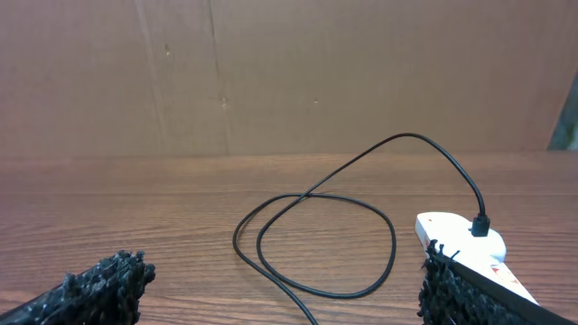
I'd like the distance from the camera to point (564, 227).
approx. 37.9cm
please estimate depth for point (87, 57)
approx. 59.6cm
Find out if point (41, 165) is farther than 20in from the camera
yep
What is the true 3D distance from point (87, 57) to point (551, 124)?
approx. 94.5cm
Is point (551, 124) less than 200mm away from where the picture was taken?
nope
